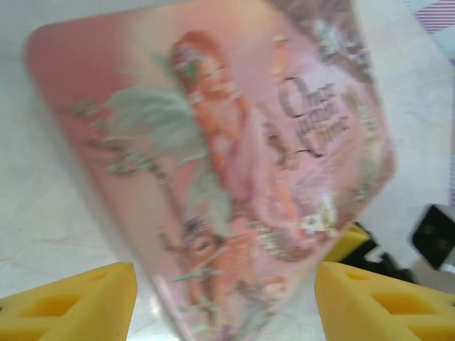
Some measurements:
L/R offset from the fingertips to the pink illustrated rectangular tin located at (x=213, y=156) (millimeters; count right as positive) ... -6
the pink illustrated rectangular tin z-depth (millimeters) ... 143
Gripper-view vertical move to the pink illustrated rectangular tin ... up
